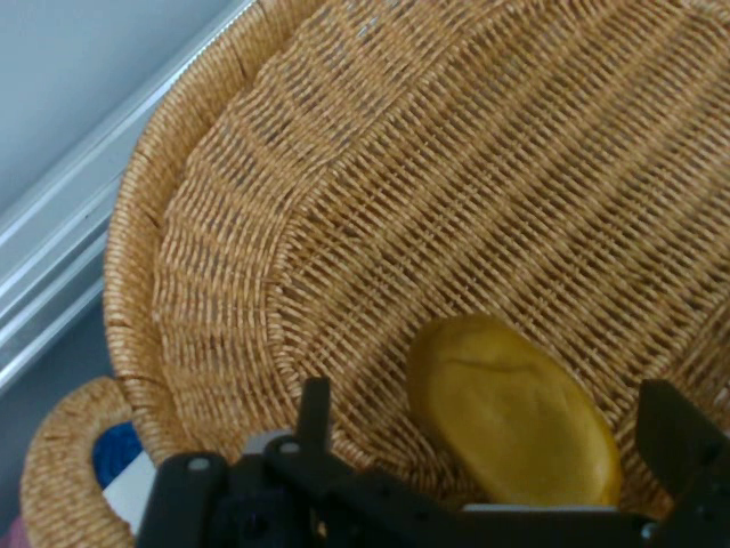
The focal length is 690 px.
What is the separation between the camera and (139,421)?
0.784 ft

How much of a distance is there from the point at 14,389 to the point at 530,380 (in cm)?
31.0

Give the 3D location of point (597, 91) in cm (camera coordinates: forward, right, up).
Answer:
(32.4, 10.8, 8.5)

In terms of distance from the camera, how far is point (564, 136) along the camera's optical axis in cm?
32.0

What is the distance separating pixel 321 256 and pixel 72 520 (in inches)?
6.31

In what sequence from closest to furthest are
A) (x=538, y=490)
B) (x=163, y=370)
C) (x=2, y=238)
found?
(x=538, y=490)
(x=163, y=370)
(x=2, y=238)

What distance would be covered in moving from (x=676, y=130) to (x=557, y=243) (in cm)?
7.6

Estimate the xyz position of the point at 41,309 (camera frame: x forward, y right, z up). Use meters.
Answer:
(0.406, -0.189, -0.021)

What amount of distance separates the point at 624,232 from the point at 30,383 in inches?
13.13

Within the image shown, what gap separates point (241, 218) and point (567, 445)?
17.6cm

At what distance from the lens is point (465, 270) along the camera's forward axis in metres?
0.31

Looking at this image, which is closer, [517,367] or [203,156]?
[517,367]

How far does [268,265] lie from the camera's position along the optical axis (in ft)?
1.04

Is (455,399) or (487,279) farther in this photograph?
(487,279)

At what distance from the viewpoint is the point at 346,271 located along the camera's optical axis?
0.32 meters

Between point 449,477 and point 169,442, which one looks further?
point 449,477

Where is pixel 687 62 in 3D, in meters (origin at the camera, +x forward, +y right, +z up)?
(0.322, 0.149, 0.098)

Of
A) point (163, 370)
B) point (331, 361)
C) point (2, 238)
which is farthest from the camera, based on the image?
point (2, 238)

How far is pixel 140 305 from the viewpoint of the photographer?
0.872ft

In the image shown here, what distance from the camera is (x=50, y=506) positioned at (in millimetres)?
192

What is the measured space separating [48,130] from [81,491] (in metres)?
0.28

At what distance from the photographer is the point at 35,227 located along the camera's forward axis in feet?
1.34

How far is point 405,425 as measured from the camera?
0.940ft
